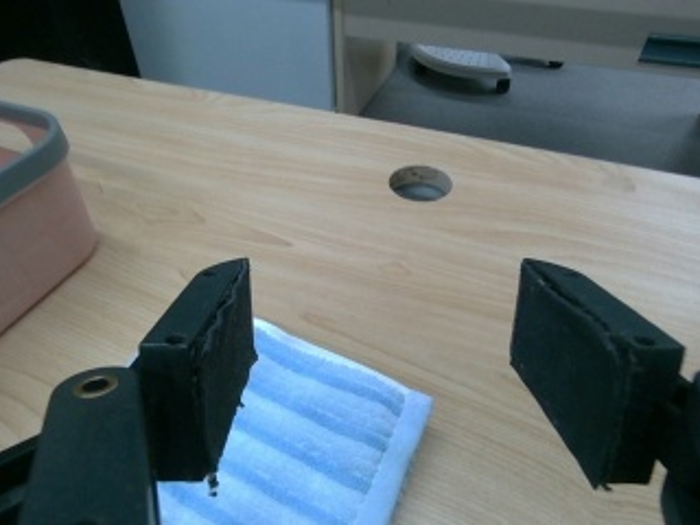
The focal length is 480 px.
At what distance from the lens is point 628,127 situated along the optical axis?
5.133 feet

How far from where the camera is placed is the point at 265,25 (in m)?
1.39

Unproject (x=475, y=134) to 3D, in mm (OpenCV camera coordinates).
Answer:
(406, -414, 1544)

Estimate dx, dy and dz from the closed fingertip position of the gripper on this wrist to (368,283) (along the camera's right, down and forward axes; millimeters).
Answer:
(5, 7, 189)

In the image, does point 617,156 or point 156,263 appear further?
point 617,156

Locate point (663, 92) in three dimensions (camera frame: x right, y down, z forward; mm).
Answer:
(1138, -615, 1730)

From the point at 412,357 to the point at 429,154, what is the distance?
20.9cm

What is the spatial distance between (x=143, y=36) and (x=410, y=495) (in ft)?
5.62

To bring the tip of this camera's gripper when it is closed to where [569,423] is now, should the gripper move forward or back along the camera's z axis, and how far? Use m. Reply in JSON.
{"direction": "back", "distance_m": 0.032}

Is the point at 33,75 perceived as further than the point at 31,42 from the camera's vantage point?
No

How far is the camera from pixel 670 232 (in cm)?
33.2

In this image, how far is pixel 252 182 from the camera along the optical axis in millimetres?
382

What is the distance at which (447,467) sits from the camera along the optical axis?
0.22 m

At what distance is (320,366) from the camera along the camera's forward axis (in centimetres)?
23.2

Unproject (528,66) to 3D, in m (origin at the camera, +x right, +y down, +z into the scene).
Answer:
(0.709, -0.781, 1.898)

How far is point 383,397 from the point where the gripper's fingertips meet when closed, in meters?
0.12

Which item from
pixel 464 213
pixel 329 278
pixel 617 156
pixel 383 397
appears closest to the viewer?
pixel 383 397

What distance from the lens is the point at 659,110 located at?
163.9 centimetres

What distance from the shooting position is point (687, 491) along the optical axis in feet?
0.21

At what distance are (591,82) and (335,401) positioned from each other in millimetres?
1971

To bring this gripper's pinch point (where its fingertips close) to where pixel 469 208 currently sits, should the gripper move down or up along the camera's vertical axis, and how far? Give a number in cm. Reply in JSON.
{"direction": "up", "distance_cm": 4.6}

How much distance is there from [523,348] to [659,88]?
6.892 feet

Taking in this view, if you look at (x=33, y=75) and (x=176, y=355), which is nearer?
(x=176, y=355)

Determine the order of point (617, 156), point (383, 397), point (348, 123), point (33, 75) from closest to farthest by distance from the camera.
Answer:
point (383, 397) < point (348, 123) < point (33, 75) < point (617, 156)

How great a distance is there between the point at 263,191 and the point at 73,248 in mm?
140

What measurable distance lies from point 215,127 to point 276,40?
1104mm

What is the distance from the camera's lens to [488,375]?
0.25 m
